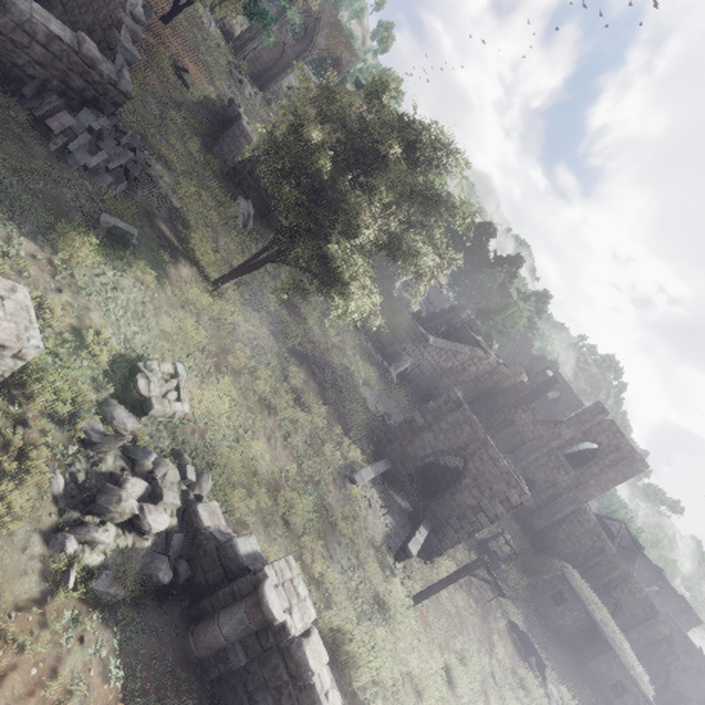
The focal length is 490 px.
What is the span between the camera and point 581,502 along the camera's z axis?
40.6 m

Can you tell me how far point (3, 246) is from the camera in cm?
1006

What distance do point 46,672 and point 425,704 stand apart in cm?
1205

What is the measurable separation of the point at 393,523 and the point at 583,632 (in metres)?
28.1

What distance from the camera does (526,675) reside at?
27134 millimetres

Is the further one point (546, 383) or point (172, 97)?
point (546, 383)

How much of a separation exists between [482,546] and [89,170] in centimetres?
2942

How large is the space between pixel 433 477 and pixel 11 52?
87.9 feet

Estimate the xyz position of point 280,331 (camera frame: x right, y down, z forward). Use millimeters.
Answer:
(-3226, -1008, 21651)

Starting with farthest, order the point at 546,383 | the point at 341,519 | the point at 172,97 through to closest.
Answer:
1. the point at 546,383
2. the point at 172,97
3. the point at 341,519

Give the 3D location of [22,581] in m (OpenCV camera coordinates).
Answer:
(-4.98, 3.43, 7.42)

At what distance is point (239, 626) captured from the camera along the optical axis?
30.4 feet

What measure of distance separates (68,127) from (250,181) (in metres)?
13.3

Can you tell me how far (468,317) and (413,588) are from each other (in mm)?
32775

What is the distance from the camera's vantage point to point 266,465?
15.3 metres

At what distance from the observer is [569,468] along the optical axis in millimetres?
41370

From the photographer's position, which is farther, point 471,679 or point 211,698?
point 471,679

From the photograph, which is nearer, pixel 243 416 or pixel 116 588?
pixel 116 588

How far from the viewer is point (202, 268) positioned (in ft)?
59.1

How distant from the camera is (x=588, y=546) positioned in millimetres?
40431

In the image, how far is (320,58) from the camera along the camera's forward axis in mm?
68770

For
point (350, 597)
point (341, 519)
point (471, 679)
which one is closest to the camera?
point (350, 597)

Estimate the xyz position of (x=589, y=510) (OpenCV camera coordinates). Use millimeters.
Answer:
(30493, 20084, 66099)
